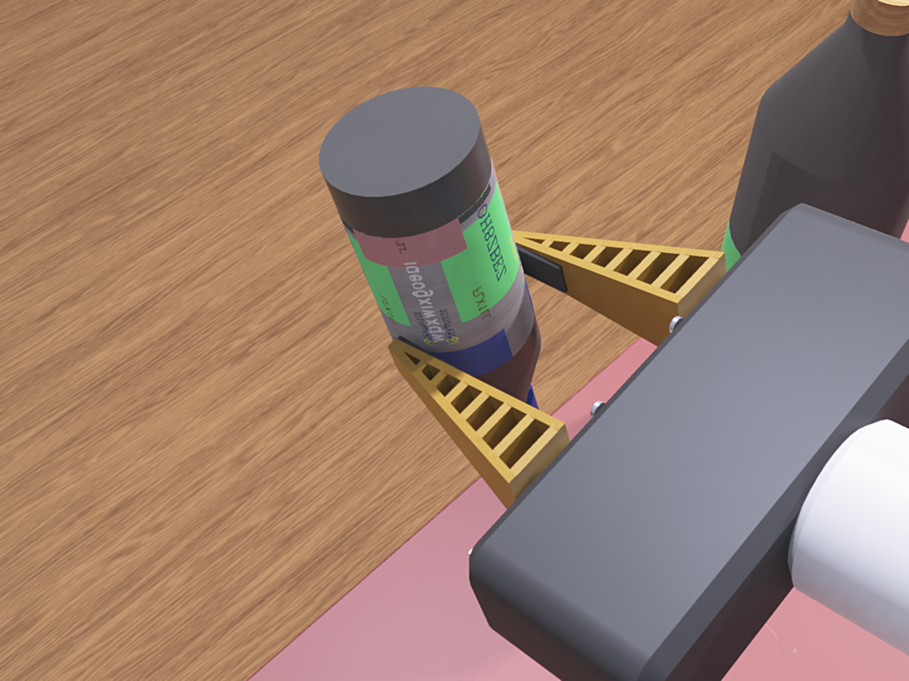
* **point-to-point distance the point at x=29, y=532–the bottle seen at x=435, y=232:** 55 inches
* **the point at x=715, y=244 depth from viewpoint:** 74 inches
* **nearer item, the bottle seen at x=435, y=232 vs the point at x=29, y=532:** the bottle seen at x=435, y=232
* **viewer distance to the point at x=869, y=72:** 21 inches
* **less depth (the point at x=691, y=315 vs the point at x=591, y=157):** the point at x=691, y=315
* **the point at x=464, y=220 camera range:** 12 inches
